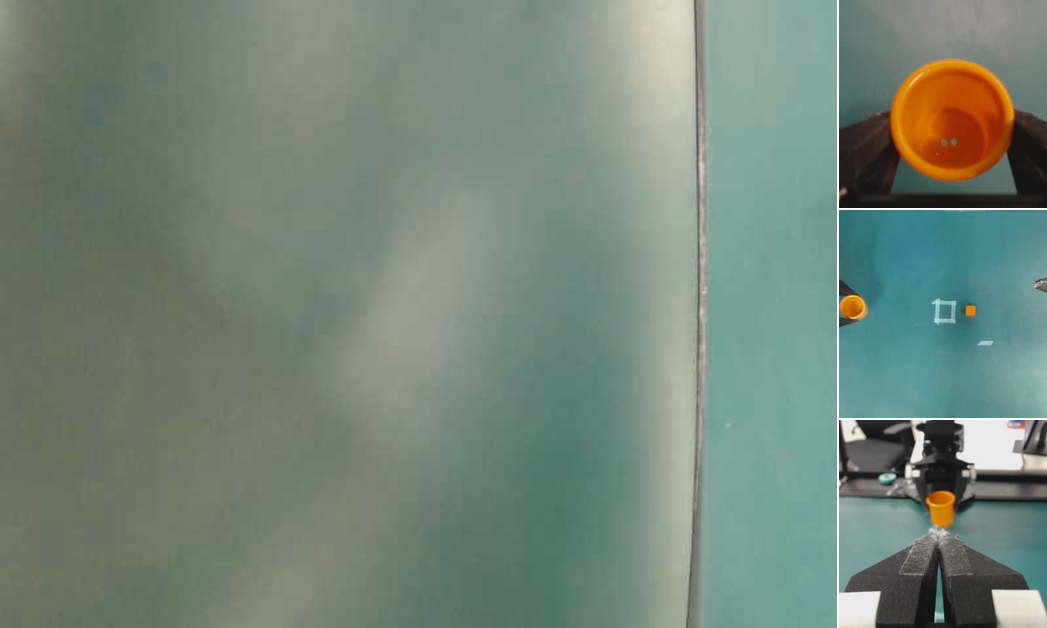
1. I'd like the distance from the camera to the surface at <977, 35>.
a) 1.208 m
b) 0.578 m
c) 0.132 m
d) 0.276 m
d
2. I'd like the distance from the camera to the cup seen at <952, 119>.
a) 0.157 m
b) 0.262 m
a
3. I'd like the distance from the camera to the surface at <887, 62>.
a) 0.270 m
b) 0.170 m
a
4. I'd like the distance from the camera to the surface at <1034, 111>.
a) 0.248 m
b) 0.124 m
a
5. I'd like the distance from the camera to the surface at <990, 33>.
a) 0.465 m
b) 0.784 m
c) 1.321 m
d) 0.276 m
d
